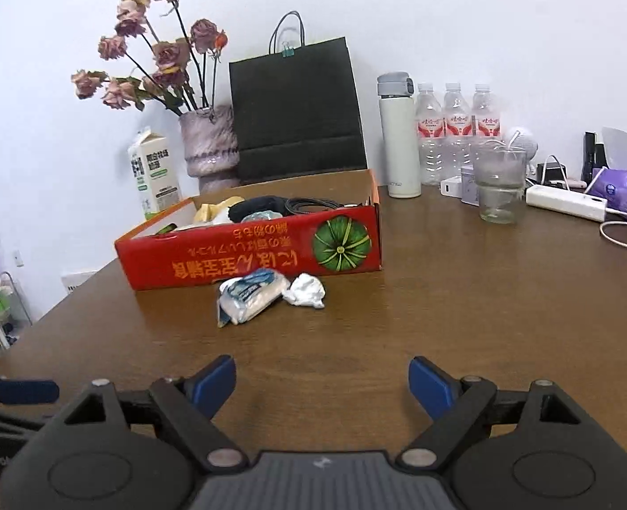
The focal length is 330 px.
Could you work out the distance between the red cardboard box at pixel [251, 251] and the white flask at pixel [400, 140]? Answer in mm. Digits only. 365
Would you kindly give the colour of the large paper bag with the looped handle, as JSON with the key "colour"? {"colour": "black"}
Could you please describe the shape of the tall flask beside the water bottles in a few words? A tall, slim cylinder
Could you check if the white flask at pixel [400, 140] is closer to the camera than 1000mm? yes
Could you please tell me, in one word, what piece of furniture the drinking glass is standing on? Table
